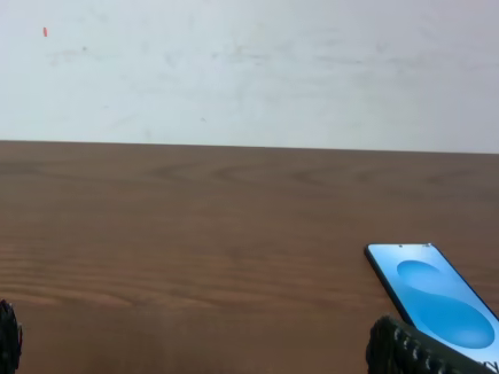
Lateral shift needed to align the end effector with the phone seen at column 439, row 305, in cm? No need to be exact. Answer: 21 centimetres to the right.
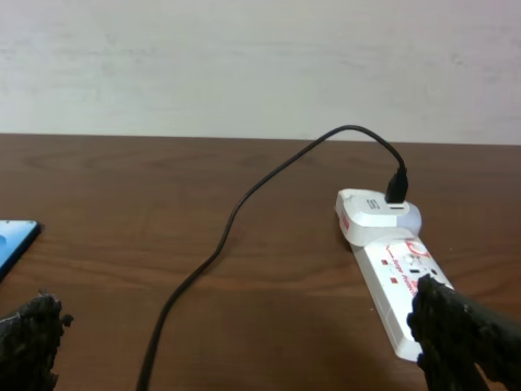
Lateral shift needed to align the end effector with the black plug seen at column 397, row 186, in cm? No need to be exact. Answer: 16 centimetres to the right.
